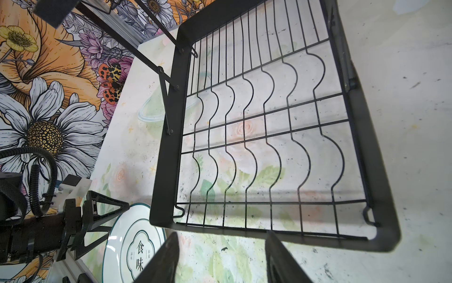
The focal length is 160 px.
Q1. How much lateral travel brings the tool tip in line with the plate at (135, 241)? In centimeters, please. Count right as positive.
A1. -18.9

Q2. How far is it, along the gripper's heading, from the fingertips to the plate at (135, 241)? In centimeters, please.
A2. 17.2

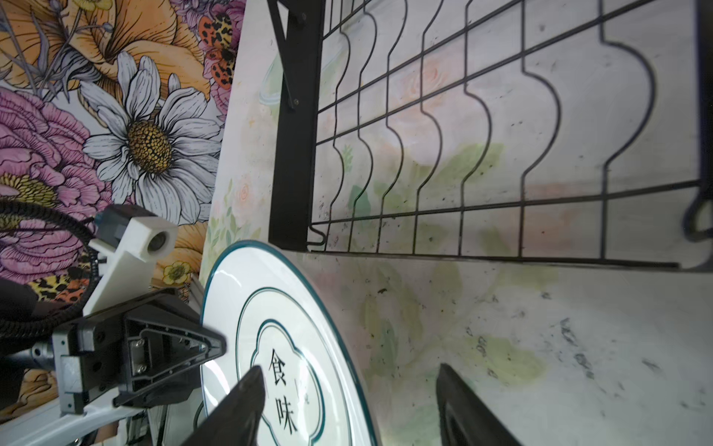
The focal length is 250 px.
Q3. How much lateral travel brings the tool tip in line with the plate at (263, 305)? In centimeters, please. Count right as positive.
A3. -5.8

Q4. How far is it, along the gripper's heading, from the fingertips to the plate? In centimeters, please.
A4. 7.5

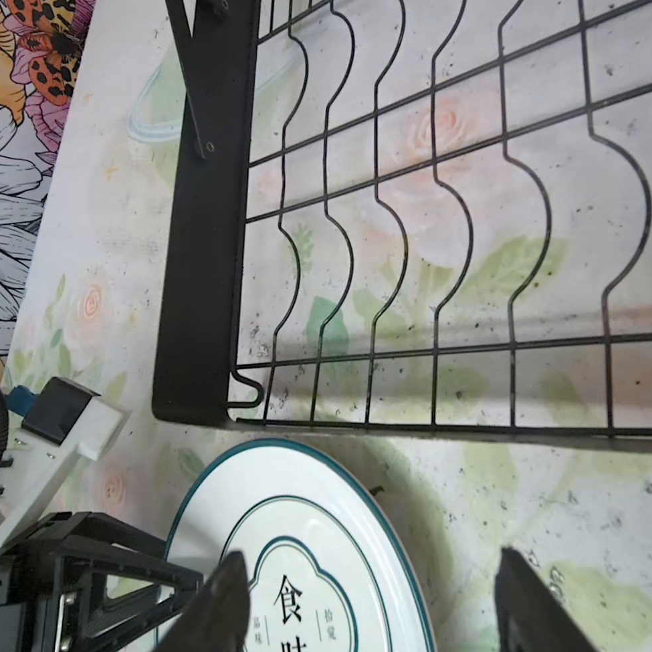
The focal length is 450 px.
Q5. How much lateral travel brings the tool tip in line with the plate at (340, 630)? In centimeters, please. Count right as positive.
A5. -1.3

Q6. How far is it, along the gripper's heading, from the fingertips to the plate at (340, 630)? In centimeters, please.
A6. 8.0

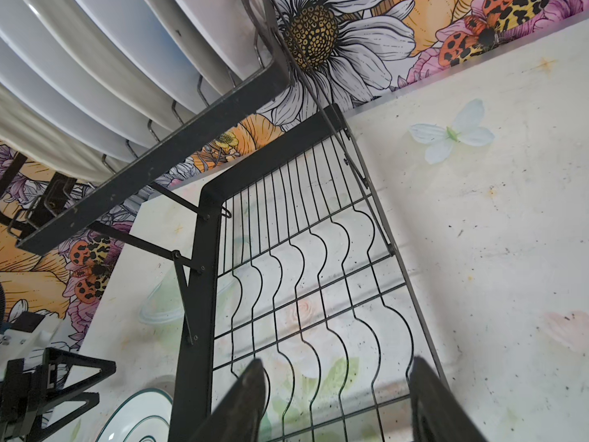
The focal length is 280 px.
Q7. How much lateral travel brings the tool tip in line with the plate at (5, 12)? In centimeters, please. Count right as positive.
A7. -15.7

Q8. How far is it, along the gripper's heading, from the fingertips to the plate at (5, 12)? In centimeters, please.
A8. 10.1

